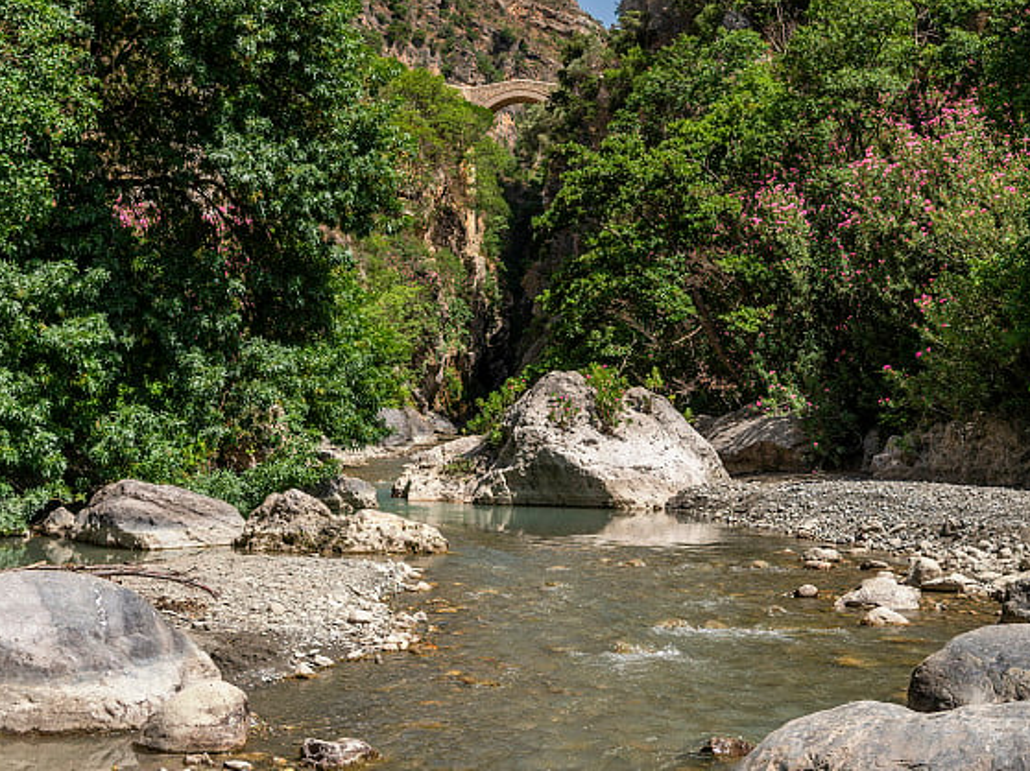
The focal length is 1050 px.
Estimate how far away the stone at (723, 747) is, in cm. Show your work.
Endpoints: (703, 742), (753, 749)
Physical span ≈ 28.4 cm
Apparent span = √((753 - 703)² + (749 - 742)²) = 50 px
Depth = focal length × physical span / apparent span = 1050 × 28.4 / 50 = 596.4 cm
